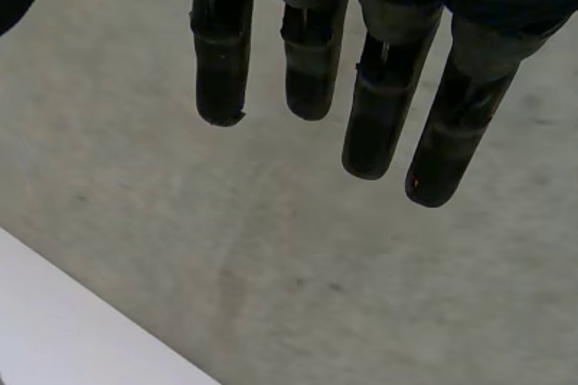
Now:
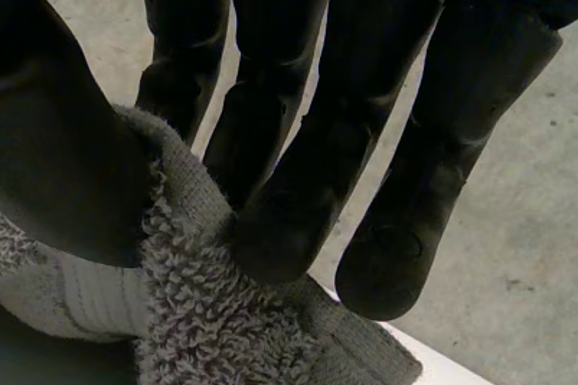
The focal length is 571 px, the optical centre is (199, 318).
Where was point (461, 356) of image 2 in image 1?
out of view
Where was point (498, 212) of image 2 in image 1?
out of view
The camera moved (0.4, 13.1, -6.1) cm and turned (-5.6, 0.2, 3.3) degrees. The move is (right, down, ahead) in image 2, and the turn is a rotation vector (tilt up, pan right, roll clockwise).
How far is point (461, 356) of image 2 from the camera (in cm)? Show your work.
Match in image 1: out of view, so can't triangulate
Depth ≈ 64.8 cm
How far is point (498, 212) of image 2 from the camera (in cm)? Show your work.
Match in image 1: out of view, so can't triangulate
Depth ≈ 60.1 cm
